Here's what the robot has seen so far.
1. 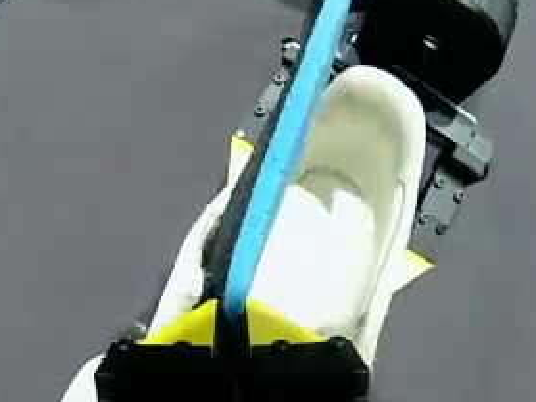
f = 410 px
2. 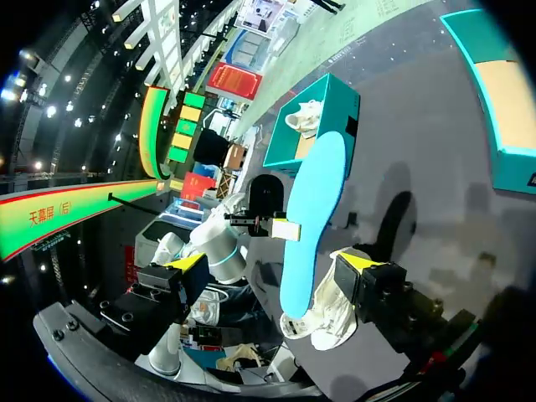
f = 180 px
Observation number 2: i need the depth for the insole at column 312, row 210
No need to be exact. Roughly 203 millimetres
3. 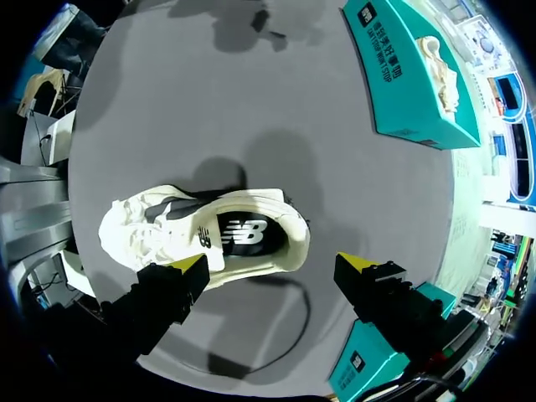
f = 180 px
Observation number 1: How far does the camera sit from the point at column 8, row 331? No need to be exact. Roughly 195 millimetres
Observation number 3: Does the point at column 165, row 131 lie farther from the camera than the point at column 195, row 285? Yes
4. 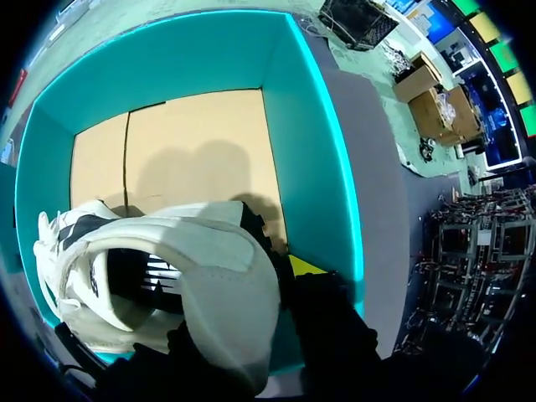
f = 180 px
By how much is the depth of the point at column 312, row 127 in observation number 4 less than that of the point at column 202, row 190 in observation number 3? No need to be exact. 109 millimetres
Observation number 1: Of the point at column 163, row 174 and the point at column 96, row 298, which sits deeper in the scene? The point at column 163, row 174
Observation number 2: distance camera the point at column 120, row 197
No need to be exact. Roughly 5429 millimetres
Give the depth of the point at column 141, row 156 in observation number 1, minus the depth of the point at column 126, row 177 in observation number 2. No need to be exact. -5551 millimetres
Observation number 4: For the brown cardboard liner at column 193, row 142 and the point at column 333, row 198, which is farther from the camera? The brown cardboard liner at column 193, row 142
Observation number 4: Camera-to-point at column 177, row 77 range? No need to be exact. Roughly 164 millimetres
